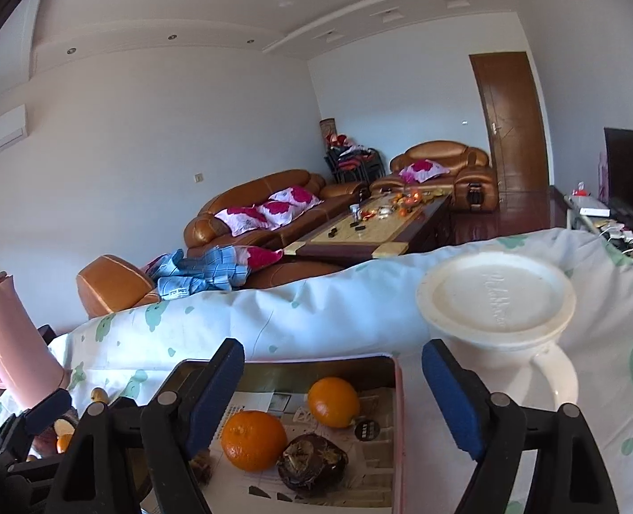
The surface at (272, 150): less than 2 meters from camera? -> No
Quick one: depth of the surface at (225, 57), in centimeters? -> Close to 279.6 centimeters.
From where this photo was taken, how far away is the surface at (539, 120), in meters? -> I'd estimate 2.517 meters.
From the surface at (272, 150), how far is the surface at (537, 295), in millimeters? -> It comes to 3795 millimeters.
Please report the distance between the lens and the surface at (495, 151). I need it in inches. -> 122.9 inches.
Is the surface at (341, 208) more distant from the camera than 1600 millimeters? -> Yes
